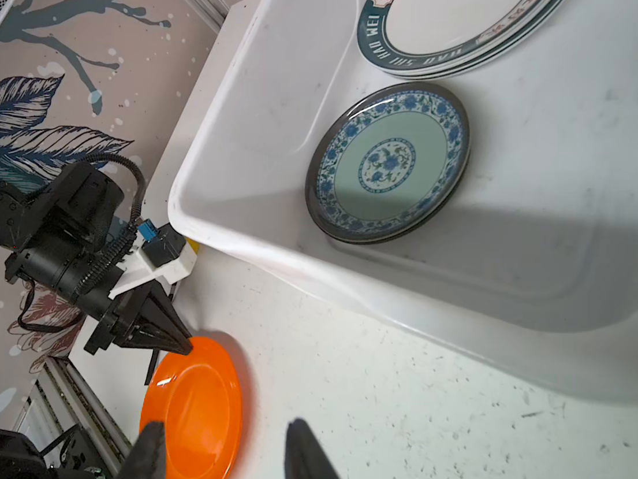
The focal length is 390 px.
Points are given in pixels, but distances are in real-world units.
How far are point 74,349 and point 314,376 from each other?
0.471 m

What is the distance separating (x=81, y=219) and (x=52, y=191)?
4.0 centimetres

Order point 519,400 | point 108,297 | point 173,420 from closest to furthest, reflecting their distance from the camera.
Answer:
point 519,400
point 108,297
point 173,420

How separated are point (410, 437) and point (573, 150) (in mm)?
216

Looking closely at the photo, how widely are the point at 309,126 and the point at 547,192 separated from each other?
0.211m

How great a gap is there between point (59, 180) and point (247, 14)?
1.604 ft

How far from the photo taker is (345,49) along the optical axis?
438 mm

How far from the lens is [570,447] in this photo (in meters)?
0.260

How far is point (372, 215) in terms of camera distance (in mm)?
370

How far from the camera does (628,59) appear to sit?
320mm

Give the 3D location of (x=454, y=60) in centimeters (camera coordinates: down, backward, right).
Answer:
(-14.2, -35.7, 10.8)

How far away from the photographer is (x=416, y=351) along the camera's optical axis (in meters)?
0.320

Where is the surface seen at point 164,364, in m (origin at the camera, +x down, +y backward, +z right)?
(0.138, -0.438, -0.183)

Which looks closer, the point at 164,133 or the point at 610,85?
the point at 610,85

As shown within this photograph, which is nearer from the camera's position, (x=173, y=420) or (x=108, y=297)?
(x=108, y=297)

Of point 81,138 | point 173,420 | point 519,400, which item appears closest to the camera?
point 519,400

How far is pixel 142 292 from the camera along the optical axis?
1.244ft

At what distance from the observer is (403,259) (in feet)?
1.144

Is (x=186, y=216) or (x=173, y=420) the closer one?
(x=186, y=216)

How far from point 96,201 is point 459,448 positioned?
1.237ft

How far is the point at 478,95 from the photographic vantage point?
370 mm

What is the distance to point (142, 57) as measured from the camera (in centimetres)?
68.8

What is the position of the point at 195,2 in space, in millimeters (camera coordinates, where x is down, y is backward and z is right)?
(-461, -746, -254)
